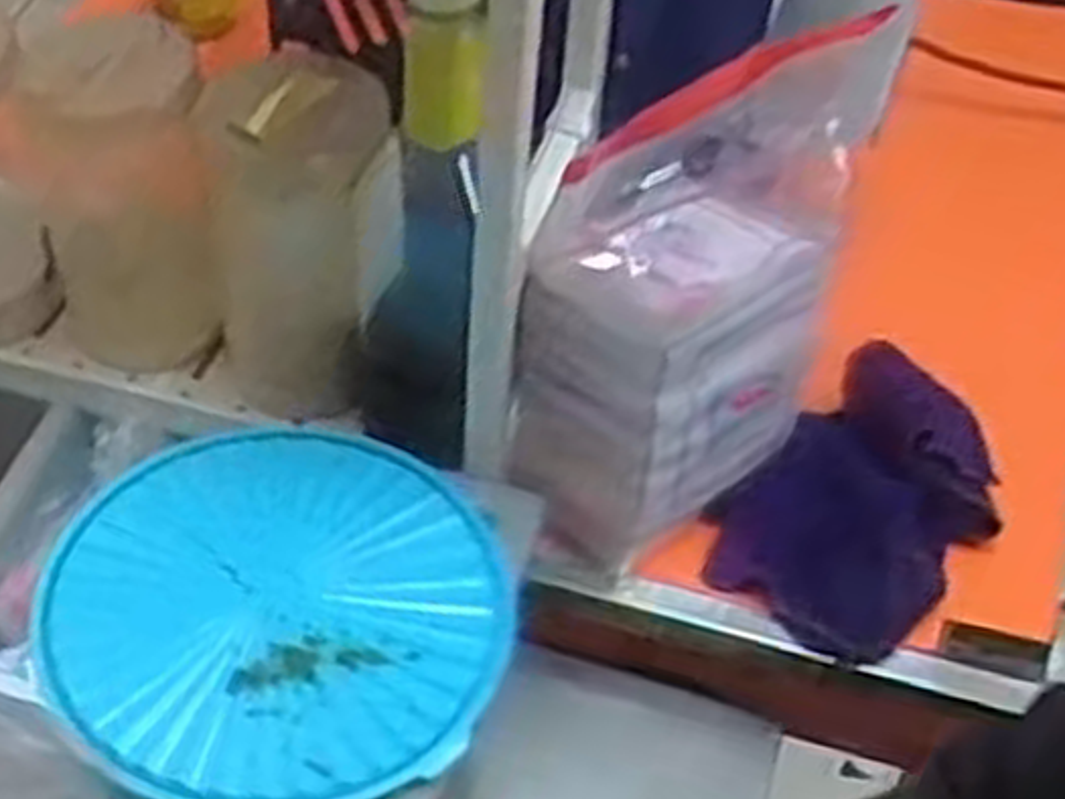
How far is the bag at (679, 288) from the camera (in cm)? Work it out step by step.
Edges: (740, 55), (607, 575)
Real size: about 24.3 cm
Size in the image = sqrt((740 - 607)^2 + (575 - 55)^2) = 537 px
Focal length: about 1600 px
Distance from the camera = focal length * real size / size in the image = 1600 * 24.3 / 537 = 72.4 cm
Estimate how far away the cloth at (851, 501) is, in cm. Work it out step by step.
Edges: (965, 401), (770, 616)
Real size: about 14.1 cm
Size in the image = sqrt((965 - 770)^2 + (616 - 401)^2) = 290 px
Distance from the camera = focal length * real size / size in the image = 1600 * 14.1 / 290 = 77.8 cm
